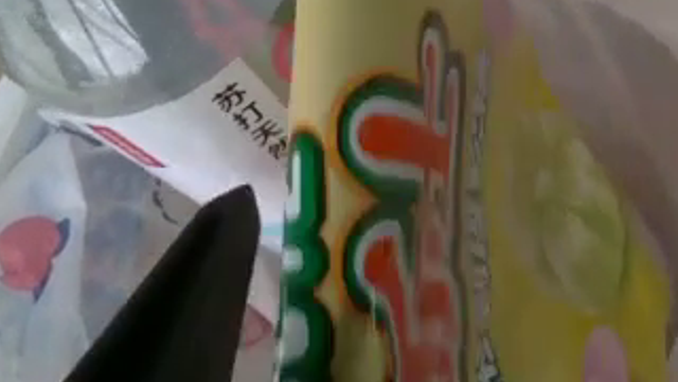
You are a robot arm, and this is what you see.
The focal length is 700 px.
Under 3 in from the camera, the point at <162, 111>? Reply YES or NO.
NO

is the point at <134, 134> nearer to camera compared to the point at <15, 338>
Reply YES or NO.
YES

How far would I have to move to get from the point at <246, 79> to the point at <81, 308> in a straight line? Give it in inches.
5

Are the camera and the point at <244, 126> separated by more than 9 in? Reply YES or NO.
NO

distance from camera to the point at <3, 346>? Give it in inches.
8

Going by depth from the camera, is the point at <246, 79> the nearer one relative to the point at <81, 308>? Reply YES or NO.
YES

